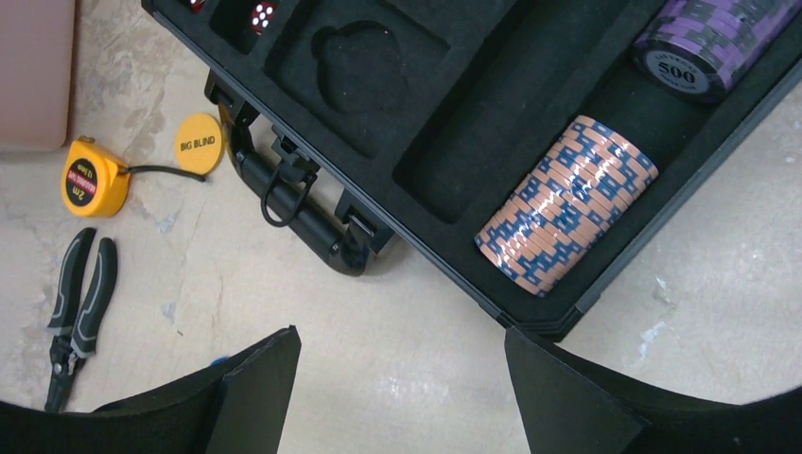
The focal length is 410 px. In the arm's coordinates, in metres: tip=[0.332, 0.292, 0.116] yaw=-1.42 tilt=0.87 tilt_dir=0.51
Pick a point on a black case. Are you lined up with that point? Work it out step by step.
Black case: pixel (422, 94)
Going straight down, the gripper lands at: (469, 303)
Error right in the image ≈ -0.007 m
Error up in the image ≈ 0.104 m
Image right, in the arm's axes = (cos(yaw), sin(yaw)) = (cos(-1.42), sin(-1.42)) = (0.150, -0.989)
Image up, in the arm's axes = (-sin(yaw), cos(yaw)) = (0.989, 0.150)
Move = error right * image right + error up * image up = -0.007 * (0.150, -0.989) + 0.104 * (0.989, 0.150) = (0.102, 0.023) m
New position = tip + move = (0.332, 0.292) + (0.102, 0.023) = (0.434, 0.315) m
Length of the move = sqrt(0.102^2 + 0.023^2) = 0.105 m
Lined up (within 0.02 m)? 0.105 >= 0.02, so no
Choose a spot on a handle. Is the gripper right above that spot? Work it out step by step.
Handle: pixel (104, 278)
Going straight down, the gripper lands at: (469, 303)
Error right in the image ≈ -0.306 m
Error up in the image ≈ 0.011 m
Image right, in the arm's axes = (cos(yaw), sin(yaw)) = (cos(-1.42), sin(-1.42)) = (0.150, -0.989)
Image up, in the arm's axes = (-sin(yaw), cos(yaw)) = (0.989, 0.150)
Move = error right * image right + error up * image up = -0.306 * (0.150, -0.989) + 0.011 * (0.989, 0.150) = (-0.035, 0.304) m
New position = tip + move = (0.332, 0.292) + (-0.035, 0.304) = (0.297, 0.596) m
Length of the move = sqrt((-0.035)^2 + 0.304^2) = 0.306 m
Lined up (within 0.02 m)? 0.306 >= 0.02, so no
